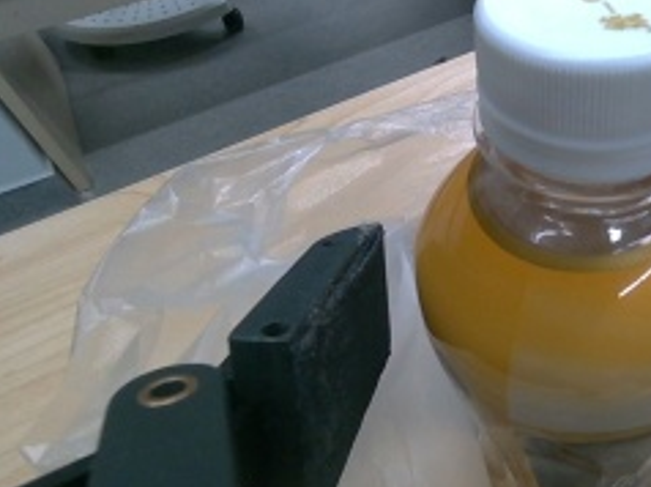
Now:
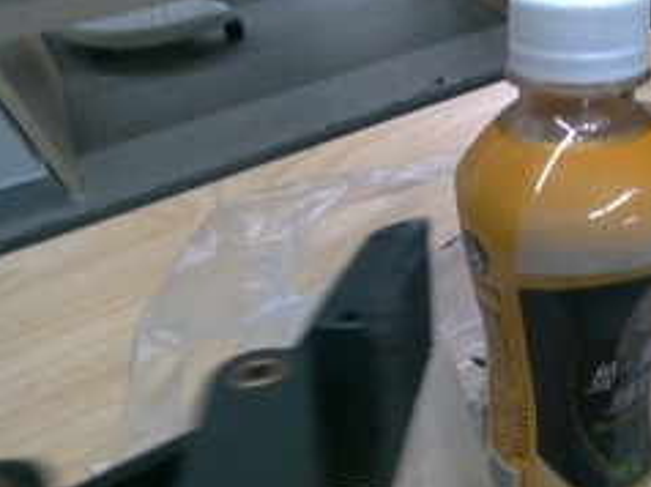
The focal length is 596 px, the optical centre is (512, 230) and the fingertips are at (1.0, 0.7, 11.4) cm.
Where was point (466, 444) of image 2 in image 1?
[460, 421]
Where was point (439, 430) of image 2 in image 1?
[428, 399]
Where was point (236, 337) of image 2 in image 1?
[205, 304]
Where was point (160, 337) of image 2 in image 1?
[110, 305]
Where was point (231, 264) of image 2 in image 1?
[193, 227]
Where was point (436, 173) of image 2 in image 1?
[424, 123]
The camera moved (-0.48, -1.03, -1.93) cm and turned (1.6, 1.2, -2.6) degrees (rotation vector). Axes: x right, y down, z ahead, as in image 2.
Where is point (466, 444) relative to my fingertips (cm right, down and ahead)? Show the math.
Same point in image 1: (460, 421)
Lens distortion: small
Without the rotation = (460, 421) rotated by (-1.6, -1.2, 2.6) degrees = (438, 437)
Parallax in x = 438 - 466 = -28 px
Pixels from centre = 438 - 512 = -74 px
Depth = (focal length * move right - pixels from centre * move ahead) / parallax = (596 * (-0.48) - (-74) * (-1.93)) / (-28) = (-286.08 - 142.82) / (-28) = -428.9 / (-28) = 15.3 cm
Right of the camera = (x - centre x) * depth / focal length = (466 - 512) * 15.3 / 596 = -1.2 cm
Down from the camera = (y - centre y) * depth / focal length = (444 - 230) * 15.3 / 596 = 5.5 cm
From the fingertips = (right, down, depth) - fingertips = (-1.2, 5.5, 15.3) - (1.0, 0.7, 11.4) = (-2.2, 4.8, 3.9) cm
Is that point where the fingertips would close? no
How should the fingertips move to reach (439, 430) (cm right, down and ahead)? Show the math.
Same point in image 1: (428, 399)
Lens distortion: small
Without the rotation = (428, 399) rotated by (-1.6, -1.2, 2.6) degrees = (406, 413)
Parallax in x = 406 - 439 = -33 px
Pixels from centre = 406 - 512 = -106 px
Depth = (focal length * move right - pixels from centre * move ahead) / parallax = (596 * (-0.48) - (-106) * (-1.93)) / (-33) = (-286.08 - 204.58) / (-33) = -490.66 / (-33) = 14.9 cm
Right of the camera = (x - centre x) * depth / focal length = (439 - 512) * 14.9 / 596 = -1.8 cm
Down from the camera = (y - centre y) * depth / focal length = (430 - 230) * 14.9 / 596 = 5.0 cm
From the fingertips = (right, down, depth) - fingertips = (-1.8, 5.0, 14.9) - (1.0, 0.7, 11.4) = (-2.8, 4.3, 3.5) cm
Is that point where the fingertips would close? no
